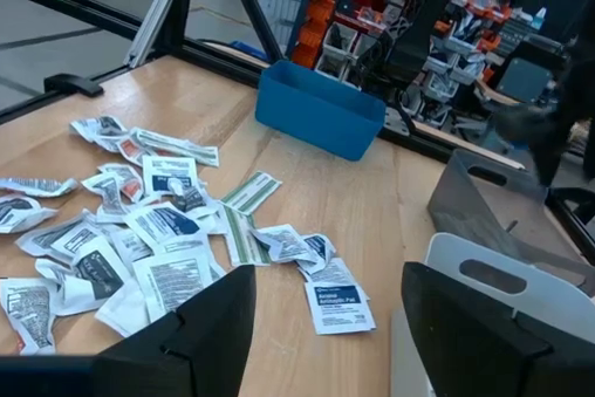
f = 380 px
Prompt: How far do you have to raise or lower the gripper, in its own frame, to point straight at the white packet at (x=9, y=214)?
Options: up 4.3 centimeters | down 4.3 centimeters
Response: down 4.3 centimeters

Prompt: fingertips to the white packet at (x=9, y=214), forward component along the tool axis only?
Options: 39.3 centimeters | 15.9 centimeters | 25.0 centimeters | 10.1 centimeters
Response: 15.9 centimeters

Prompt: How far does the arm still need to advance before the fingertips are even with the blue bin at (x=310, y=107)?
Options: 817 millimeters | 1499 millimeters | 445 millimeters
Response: 445 millimeters

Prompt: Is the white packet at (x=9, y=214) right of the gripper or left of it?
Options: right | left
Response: left

